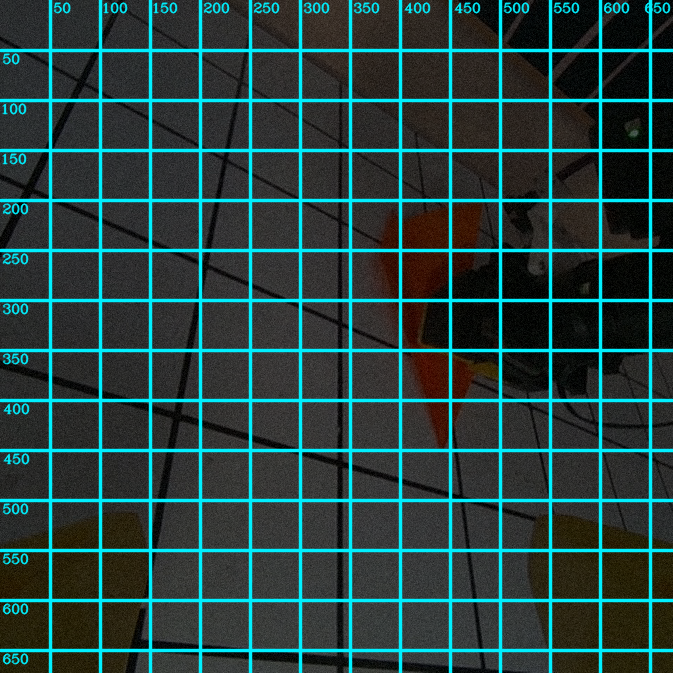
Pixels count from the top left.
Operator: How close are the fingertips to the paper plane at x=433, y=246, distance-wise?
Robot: 36.4 centimeters
